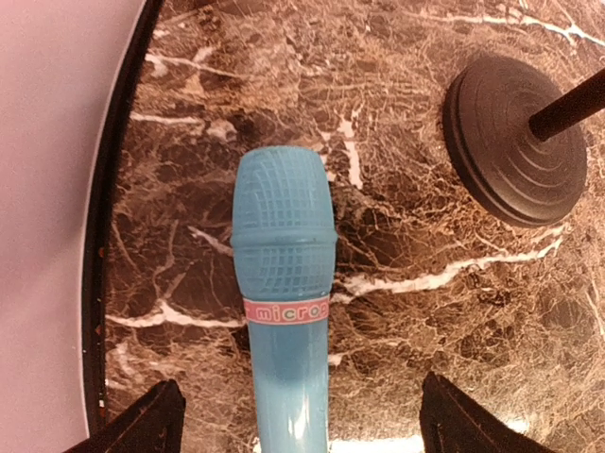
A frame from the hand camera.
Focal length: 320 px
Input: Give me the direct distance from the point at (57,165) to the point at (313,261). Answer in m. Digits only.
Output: 0.170
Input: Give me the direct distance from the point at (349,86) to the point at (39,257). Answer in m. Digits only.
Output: 0.212
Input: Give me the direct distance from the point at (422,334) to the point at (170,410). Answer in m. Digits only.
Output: 0.128
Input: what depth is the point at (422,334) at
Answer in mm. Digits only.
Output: 156
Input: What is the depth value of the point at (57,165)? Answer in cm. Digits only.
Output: 16.4
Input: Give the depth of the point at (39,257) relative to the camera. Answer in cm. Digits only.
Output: 15.5
